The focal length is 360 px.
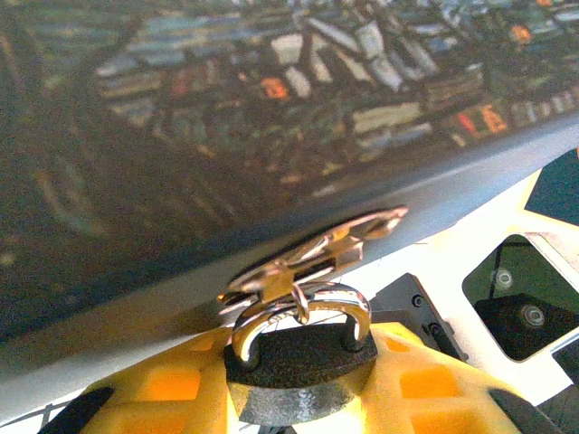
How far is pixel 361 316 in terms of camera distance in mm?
76

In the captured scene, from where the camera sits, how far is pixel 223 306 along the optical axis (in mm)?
72

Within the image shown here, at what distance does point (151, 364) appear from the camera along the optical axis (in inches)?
2.90

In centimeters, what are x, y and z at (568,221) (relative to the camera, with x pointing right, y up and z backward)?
(45.8, -0.5, -57.8)

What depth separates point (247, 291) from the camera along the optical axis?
0.066 metres

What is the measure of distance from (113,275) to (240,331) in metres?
0.033

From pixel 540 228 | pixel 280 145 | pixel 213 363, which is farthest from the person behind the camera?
pixel 540 228

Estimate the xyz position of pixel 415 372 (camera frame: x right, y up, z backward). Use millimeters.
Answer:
(26, -31, -72)

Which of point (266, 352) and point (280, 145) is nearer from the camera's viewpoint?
point (280, 145)

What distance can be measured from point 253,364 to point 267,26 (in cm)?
6.3

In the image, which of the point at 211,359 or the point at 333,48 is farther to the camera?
the point at 211,359

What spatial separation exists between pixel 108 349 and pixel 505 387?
0.245 ft

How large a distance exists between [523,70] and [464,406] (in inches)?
2.33

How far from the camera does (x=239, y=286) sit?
0.206 ft

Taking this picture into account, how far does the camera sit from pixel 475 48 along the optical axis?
61 mm

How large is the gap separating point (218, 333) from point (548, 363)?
0.138 meters

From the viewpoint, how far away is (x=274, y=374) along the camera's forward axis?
7.3 centimetres

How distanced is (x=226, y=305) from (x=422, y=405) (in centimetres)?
4.0

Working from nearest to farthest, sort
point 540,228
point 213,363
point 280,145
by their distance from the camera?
1. point 280,145
2. point 213,363
3. point 540,228

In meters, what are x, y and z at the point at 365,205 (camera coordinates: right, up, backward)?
(0.012, 0.002, -0.055)

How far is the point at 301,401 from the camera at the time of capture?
0.246 ft

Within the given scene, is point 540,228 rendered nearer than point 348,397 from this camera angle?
No

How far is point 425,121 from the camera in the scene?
55 mm
